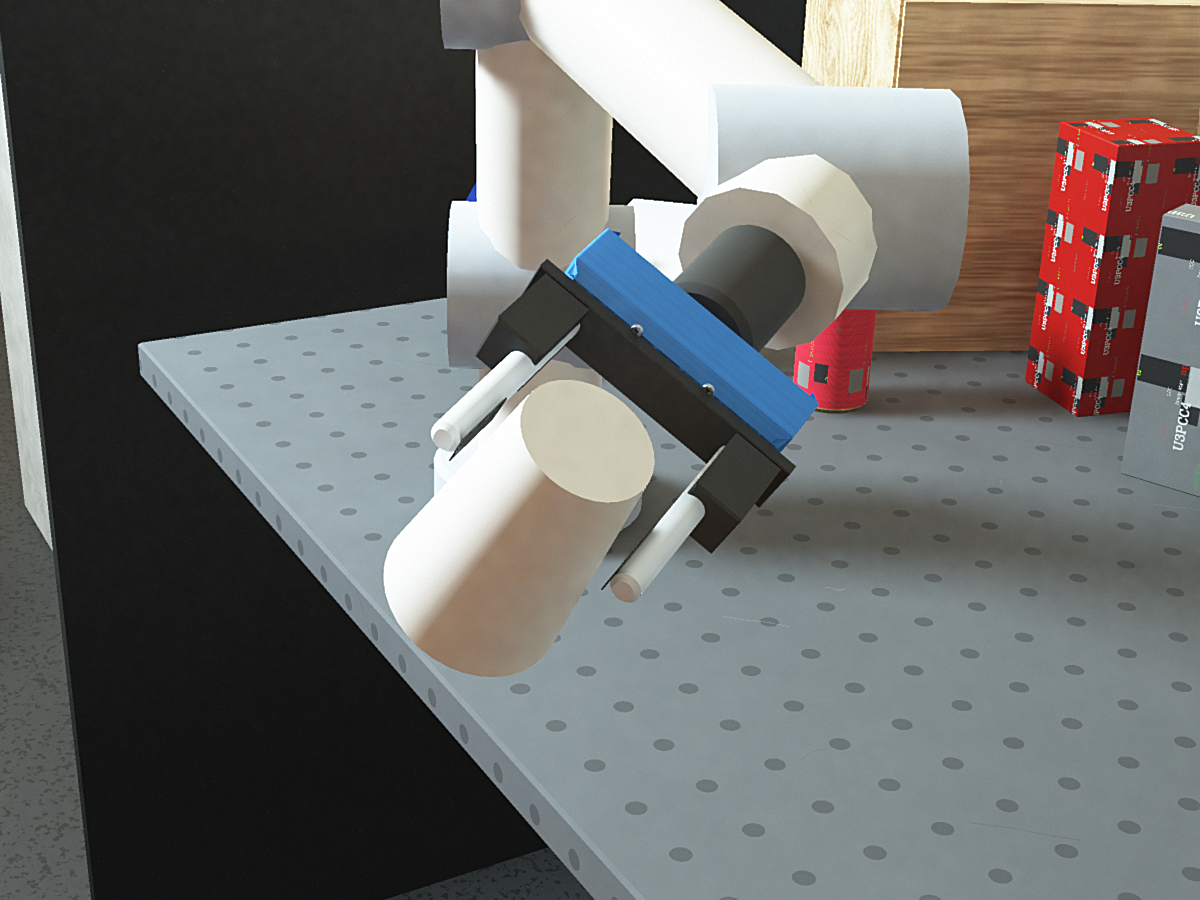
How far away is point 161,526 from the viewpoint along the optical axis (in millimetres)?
1735

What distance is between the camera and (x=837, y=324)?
1.175 metres

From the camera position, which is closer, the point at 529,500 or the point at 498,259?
the point at 529,500

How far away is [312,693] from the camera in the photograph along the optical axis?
74.80 inches

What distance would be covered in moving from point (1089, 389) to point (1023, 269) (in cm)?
13.6

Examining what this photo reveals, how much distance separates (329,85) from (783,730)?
3.326 feet

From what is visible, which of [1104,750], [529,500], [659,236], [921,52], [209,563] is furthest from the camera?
[209,563]

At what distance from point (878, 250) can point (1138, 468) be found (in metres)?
0.470

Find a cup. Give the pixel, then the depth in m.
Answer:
(519, 531), 0.541 m

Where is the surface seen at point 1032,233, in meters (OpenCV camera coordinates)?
(0.324, -0.162, 1.291)

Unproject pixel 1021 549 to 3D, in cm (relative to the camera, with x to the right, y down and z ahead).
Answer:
(24.9, 5.9, 102.0)

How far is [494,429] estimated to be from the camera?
1.006 m

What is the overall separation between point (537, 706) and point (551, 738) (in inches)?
1.14

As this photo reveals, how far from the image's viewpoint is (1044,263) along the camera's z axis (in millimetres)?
1233

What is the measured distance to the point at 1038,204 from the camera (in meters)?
1.282

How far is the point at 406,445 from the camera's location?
1134 mm

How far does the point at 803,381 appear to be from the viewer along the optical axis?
1204 mm

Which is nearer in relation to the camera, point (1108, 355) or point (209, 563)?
point (1108, 355)
